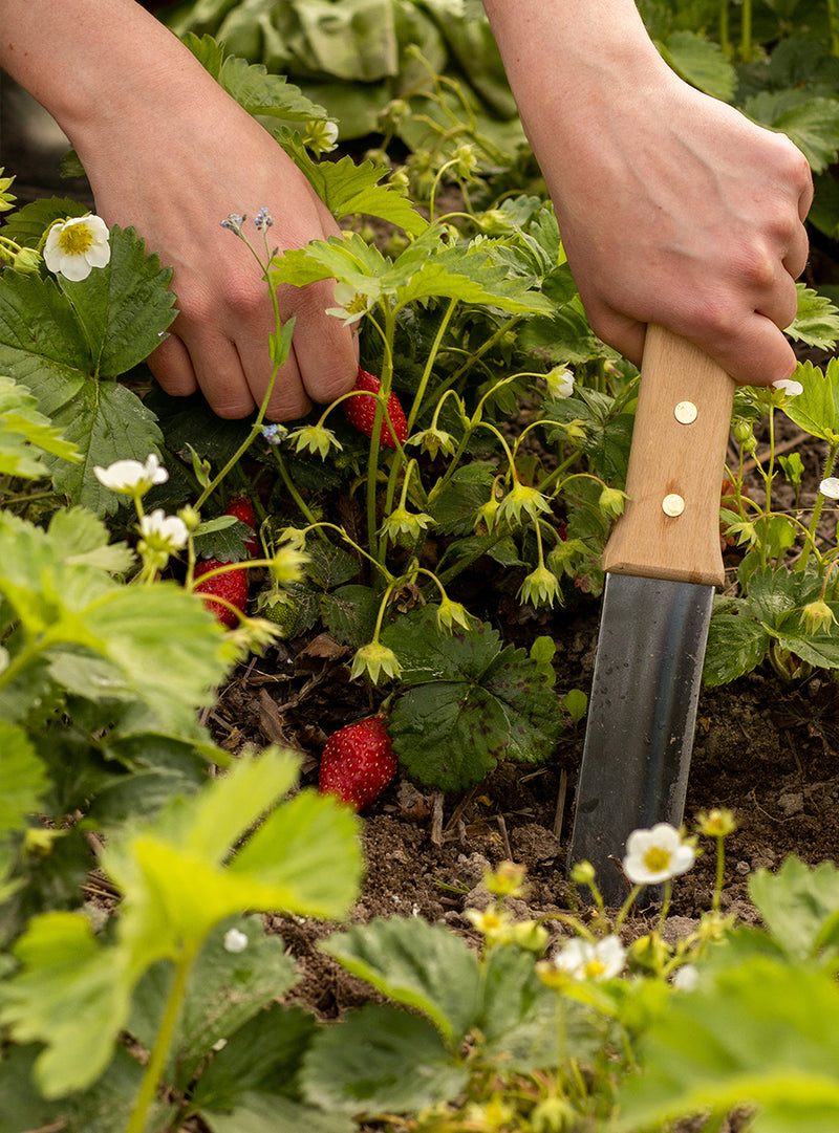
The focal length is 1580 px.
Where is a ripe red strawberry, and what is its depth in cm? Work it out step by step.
Position in the image: (358, 763)
Edge pixels: (341, 799), (379, 716)
Size in the image = sqrt((379 - 341)^2 + (799 - 716)^2) = 91 px
True size ≈ 3.6 cm
Depth = focal length * true size / size in the image = 1580 * 3.6 / 91 = 62.5 cm
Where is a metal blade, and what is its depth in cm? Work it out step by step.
Position in the image: (640, 717)
Edge pixels: (603, 898), (665, 579)
Size in the image = sqrt((665 - 603)^2 + (898 - 579)^2) = 325 px
True size ≈ 12.1 cm
Depth = focal length * true size / size in the image = 1580 * 12.1 / 325 = 58.8 cm
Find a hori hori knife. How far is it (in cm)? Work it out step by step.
Position in the image: (655, 607)
Edge pixels: (610, 902), (692, 345)
Size in the image = sqrt((692 - 610)^2 + (902 - 345)^2) = 563 px
True size ≈ 21.0 cm
Depth = focal length * true size / size in the image = 1580 * 21.0 / 563 = 58.9 cm
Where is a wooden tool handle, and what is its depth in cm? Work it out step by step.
Position in the image: (675, 465)
Edge pixels: (665, 576), (685, 341)
Size in the image = sqrt((685 - 665)^2 + (576 - 341)^2) = 236 px
True size ≈ 8.8 cm
Depth = focal length * true size / size in the image = 1580 * 8.8 / 236 = 58.9 cm
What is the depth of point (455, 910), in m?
0.593
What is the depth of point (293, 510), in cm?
69.5
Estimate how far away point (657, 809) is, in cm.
58.6
